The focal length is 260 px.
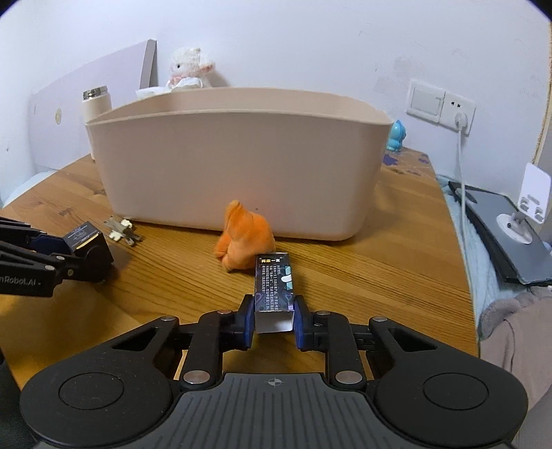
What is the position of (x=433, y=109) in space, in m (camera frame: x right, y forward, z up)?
(0.366, 0.468, 0.312)

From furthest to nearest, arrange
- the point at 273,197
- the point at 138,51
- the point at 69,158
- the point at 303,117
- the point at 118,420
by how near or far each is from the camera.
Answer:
1. the point at 69,158
2. the point at 138,51
3. the point at 273,197
4. the point at 303,117
5. the point at 118,420

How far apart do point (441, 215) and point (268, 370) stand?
301 millimetres

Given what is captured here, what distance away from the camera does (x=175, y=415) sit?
4.2 centimetres

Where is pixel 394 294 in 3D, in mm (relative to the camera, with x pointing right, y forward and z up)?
(96, 193, -43)

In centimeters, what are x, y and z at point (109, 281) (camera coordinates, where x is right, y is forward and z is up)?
(-14.6, 18.7, -3.4)

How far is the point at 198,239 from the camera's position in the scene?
237mm

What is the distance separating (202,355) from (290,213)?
0.158 m

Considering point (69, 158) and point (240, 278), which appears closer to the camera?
point (240, 278)

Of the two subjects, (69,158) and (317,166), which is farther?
(69,158)

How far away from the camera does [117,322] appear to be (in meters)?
0.158

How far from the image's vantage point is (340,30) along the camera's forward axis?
17.41 inches

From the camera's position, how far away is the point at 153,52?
2.001 feet

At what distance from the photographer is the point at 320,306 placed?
183mm

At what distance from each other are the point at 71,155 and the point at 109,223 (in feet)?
3.871

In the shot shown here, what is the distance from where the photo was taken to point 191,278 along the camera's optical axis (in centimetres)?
19.8

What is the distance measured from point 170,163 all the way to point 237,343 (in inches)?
6.13

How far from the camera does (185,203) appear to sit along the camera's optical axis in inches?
8.42

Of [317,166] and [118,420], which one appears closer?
[118,420]

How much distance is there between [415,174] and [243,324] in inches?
17.04

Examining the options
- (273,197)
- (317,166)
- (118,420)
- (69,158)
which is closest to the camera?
(118,420)

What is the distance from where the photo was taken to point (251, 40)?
1.736 ft

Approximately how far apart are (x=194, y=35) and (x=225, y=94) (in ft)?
1.638
